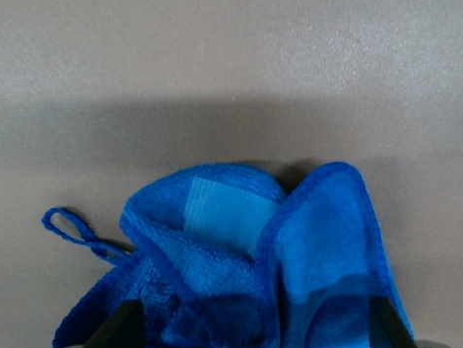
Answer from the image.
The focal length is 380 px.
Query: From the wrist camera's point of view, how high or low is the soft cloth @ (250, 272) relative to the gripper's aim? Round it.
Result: 1 in up.
